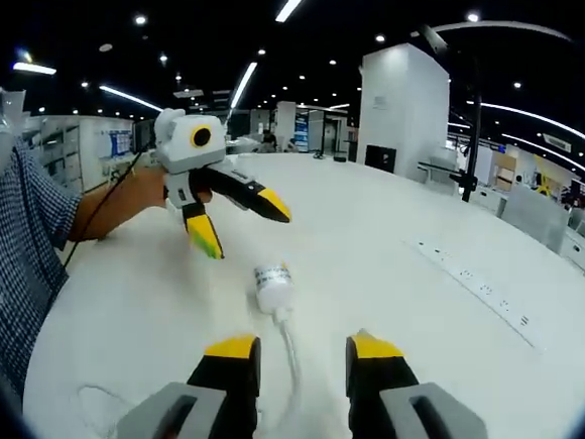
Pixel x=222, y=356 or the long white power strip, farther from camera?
The long white power strip
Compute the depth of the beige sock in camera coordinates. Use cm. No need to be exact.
I don't see any beige sock in this image.
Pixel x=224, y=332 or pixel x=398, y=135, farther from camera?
Pixel x=398, y=135
